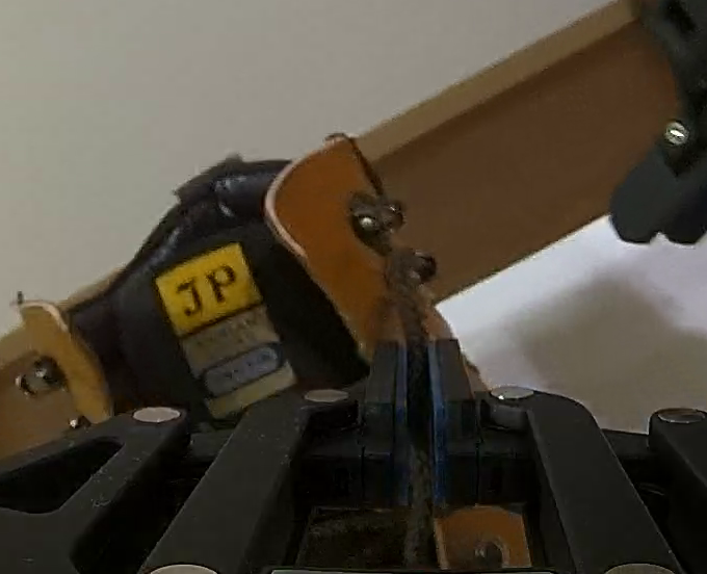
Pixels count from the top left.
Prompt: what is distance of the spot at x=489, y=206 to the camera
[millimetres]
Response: 1589 millimetres from the camera.

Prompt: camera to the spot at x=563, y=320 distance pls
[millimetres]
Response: It's 378 millimetres away.

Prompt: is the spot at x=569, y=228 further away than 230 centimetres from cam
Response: No

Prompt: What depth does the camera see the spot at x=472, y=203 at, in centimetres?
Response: About 162 centimetres from the camera.

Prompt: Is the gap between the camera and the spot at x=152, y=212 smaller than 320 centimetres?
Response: Yes

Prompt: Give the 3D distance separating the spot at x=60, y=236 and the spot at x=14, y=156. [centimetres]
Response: approx 25 centimetres

